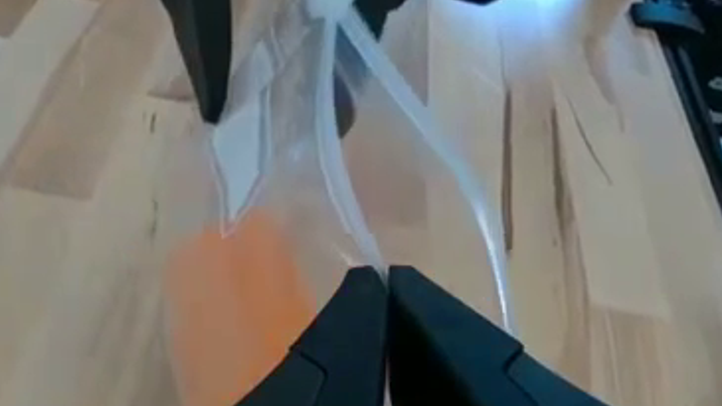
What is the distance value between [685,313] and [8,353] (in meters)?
0.33

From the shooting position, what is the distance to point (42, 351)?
0.27 meters

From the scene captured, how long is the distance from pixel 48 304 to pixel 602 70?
0.39m

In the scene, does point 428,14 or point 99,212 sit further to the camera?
point 428,14

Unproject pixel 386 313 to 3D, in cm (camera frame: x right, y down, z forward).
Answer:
(0.3, 1.5, 8.6)

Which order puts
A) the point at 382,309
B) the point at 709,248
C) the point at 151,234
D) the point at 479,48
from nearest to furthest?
the point at 382,309, the point at 151,234, the point at 709,248, the point at 479,48

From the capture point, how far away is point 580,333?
1.073 feet

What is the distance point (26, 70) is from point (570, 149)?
0.33 meters

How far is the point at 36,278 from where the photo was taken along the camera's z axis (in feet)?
0.95

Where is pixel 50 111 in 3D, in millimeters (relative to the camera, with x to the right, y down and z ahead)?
(-176, -51, 345)

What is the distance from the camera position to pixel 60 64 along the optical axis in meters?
0.37

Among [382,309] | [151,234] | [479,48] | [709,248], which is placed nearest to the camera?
[382,309]

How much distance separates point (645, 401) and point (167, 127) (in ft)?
0.92

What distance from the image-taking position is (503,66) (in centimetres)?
44.7

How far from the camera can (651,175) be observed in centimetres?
40.8

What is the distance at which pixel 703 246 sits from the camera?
379 millimetres

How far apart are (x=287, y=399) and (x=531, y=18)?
476 millimetres

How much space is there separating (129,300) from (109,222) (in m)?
0.04

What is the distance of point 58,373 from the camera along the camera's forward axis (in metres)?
0.27

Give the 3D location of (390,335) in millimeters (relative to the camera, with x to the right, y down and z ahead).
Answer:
(4, 18, 87)

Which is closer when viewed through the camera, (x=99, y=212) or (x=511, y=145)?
(x=99, y=212)

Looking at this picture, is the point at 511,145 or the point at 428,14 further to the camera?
the point at 428,14

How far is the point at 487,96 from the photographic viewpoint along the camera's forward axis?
1.391 feet
